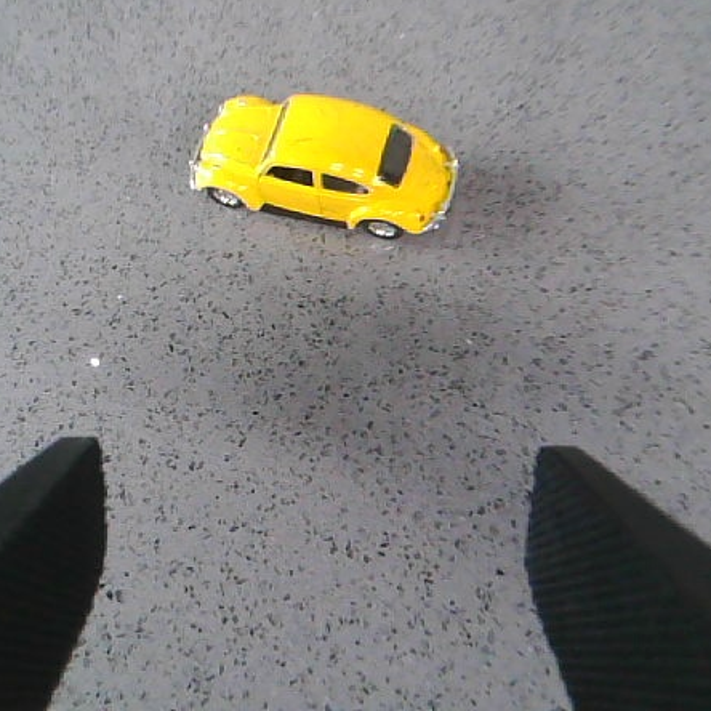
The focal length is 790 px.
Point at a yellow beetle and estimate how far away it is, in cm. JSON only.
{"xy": [319, 157], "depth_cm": 30.1}
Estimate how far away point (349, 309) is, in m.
0.315
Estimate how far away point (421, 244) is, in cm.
32.3
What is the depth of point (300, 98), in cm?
31.4
